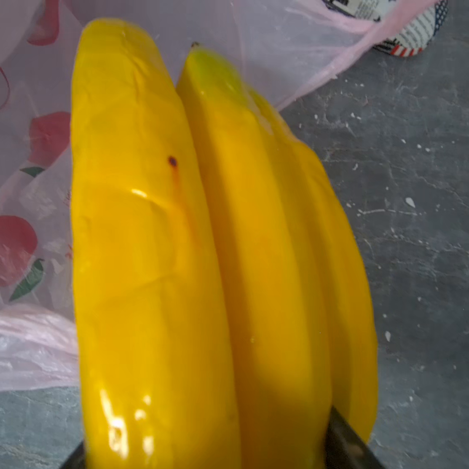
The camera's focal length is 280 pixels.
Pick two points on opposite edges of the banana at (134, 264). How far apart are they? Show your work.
Actual span ≈ 3.1 cm
Edge pixels: (73, 270), (217, 258)
Span in pixels = √((217 − 73)² + (270 − 258)²) = 144 px
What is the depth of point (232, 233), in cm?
7.3
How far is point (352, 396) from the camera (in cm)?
8.7
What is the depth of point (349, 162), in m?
0.242
